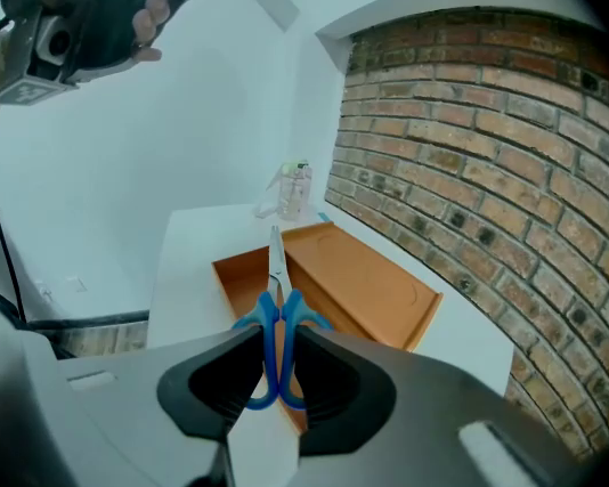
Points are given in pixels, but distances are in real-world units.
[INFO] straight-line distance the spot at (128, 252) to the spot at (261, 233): 573 mm
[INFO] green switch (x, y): not in this picture
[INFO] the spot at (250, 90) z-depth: 416 mm
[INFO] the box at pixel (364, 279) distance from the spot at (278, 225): 314 mm
